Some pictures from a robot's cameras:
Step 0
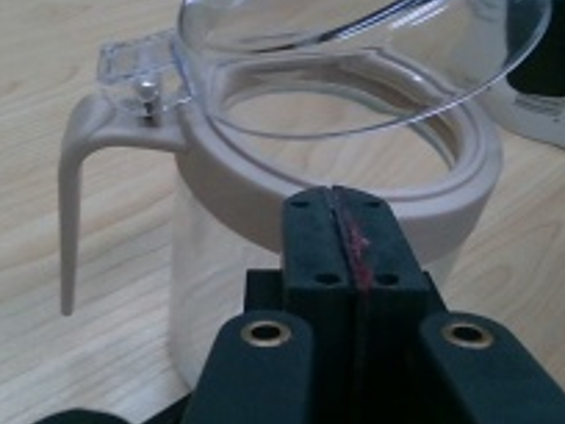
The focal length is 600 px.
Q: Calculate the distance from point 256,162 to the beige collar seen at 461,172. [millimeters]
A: Point 256,162 and the beige collar seen at 461,172 sit about 49 mm from each other.
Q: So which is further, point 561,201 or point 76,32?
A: Between point 561,201 and point 76,32, the greater distance from the camera belongs to point 76,32.
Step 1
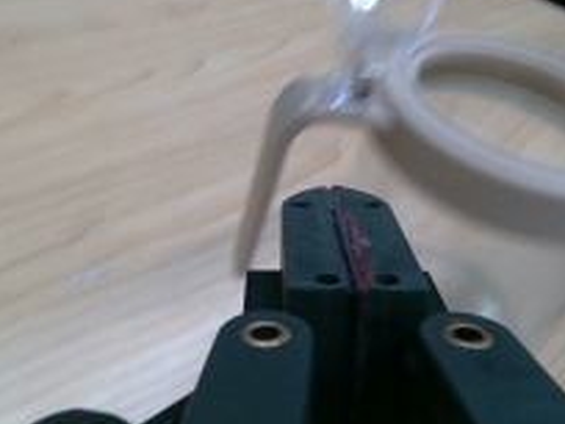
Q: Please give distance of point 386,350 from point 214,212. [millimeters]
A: Measured in 3D, the distance from point 386,350 to point 214,212 is 181 mm.
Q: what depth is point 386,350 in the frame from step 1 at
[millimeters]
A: From where the picture was taken, point 386,350 in the frame from step 1 is about 72 mm away.
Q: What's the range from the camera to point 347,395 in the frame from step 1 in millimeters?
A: Point 347,395 in the frame from step 1 is at a depth of 73 mm.
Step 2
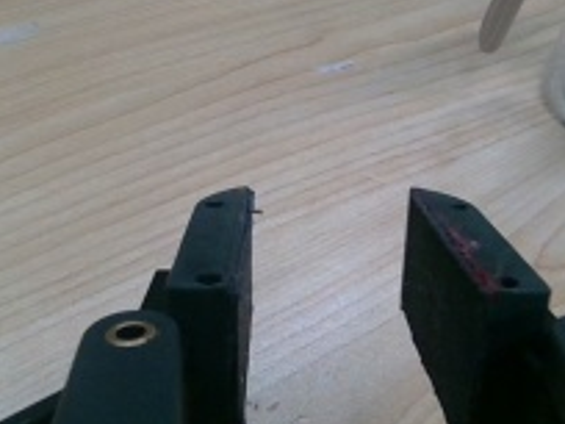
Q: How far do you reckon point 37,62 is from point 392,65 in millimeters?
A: As the crow flies, point 37,62 to point 392,65 is 136 mm.
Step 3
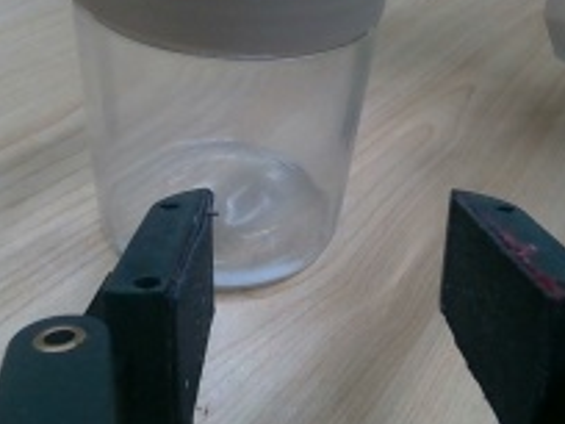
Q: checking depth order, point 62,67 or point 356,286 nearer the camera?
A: Between point 62,67 and point 356,286, the lens is nearest to point 356,286.
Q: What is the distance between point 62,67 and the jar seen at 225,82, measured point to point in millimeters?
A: The 3D distance between point 62,67 and the jar seen at 225,82 comes to 161 mm.
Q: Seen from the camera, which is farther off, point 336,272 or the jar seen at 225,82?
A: Checking point 336,272 against the jar seen at 225,82, the farther from the camera turns out to be point 336,272.
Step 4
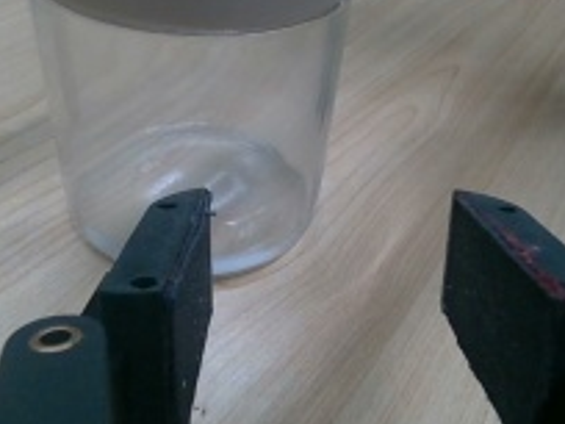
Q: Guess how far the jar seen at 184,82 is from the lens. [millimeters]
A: In camera coordinates, the jar seen at 184,82 has a depth of 129 mm.
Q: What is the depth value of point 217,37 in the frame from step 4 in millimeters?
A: The distance from the camera to point 217,37 in the frame from step 4 is 121 mm.
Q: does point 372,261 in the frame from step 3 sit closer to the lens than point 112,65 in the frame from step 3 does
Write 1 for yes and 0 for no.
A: 0
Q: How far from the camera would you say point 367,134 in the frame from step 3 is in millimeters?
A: The depth at point 367,134 in the frame from step 3 is 247 mm.
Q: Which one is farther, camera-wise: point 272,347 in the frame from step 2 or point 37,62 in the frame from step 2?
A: Out of point 272,347 in the frame from step 2 and point 37,62 in the frame from step 2, the one further from the camera is point 37,62 in the frame from step 2.
